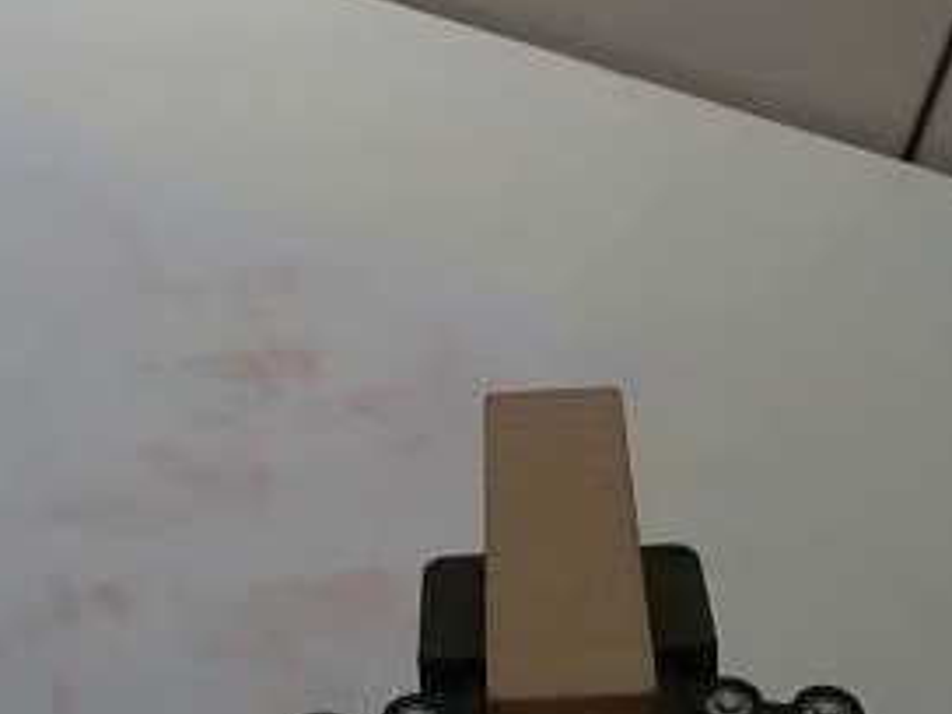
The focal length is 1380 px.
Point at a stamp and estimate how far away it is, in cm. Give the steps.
Position in the image: (561, 526)
Edge pixels: (483, 617), (648, 614)
Span in the image = √((648 − 483)² + (617 − 614)²) = 165 px
True span ≈ 1.8 cm
Depth = focal length × true span ÷ span in the image = 1380 × 1.8 ÷ 165 = 15.1 cm
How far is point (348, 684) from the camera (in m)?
0.24
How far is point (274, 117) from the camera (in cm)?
39.8
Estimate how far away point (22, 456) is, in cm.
26.6
